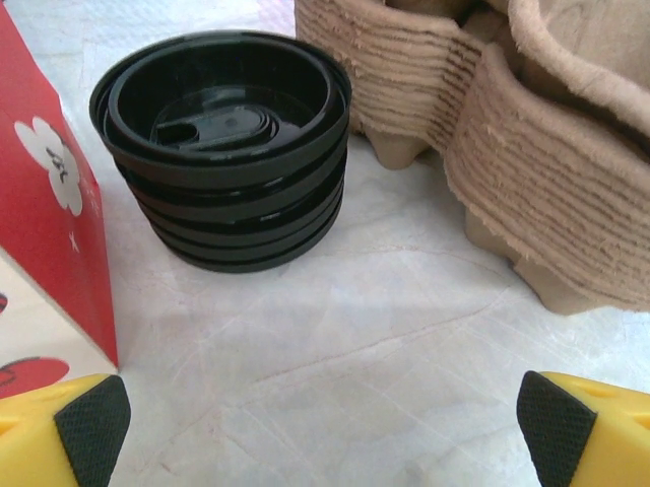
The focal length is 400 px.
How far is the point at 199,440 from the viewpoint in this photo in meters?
0.14

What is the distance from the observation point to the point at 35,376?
0.430ft

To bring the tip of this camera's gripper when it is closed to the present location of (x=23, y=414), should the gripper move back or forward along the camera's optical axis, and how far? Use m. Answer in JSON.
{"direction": "back", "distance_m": 0.022}

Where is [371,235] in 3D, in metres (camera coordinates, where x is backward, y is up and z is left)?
(-0.194, 0.004, -0.025)

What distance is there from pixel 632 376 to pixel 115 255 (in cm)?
22.3

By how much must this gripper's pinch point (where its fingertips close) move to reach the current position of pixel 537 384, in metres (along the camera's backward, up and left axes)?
(0.007, 0.005, -0.046)

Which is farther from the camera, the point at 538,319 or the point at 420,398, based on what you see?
the point at 538,319

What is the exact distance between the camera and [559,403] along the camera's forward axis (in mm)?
78

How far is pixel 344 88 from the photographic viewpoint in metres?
0.15

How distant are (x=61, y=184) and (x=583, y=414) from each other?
160 millimetres

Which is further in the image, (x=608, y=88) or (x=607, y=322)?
(x=607, y=322)

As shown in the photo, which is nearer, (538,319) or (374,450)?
(374,450)

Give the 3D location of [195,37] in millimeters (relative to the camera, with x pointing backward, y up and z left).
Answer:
(-159, 84, 50)

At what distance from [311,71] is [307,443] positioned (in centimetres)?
14.0

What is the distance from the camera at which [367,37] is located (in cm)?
15.6

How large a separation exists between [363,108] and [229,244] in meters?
0.09

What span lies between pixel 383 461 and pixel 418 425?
1.8 cm

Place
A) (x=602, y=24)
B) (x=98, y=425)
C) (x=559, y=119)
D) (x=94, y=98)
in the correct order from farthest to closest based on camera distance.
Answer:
1. (x=602, y=24)
2. (x=94, y=98)
3. (x=559, y=119)
4. (x=98, y=425)

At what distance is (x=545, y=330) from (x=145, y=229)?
18.5 centimetres

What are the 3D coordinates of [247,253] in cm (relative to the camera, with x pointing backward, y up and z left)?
(-15.1, -0.3, 2.7)

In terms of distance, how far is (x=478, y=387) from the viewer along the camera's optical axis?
0.495ft

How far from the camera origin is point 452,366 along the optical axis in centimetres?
15.6

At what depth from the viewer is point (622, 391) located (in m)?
0.08

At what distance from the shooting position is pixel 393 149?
205mm

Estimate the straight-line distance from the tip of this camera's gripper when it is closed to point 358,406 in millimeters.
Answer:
59

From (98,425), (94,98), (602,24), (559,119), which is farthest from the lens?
(602,24)

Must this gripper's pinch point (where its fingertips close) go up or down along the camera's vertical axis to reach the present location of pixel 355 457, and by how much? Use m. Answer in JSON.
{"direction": "down", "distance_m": 0.037}
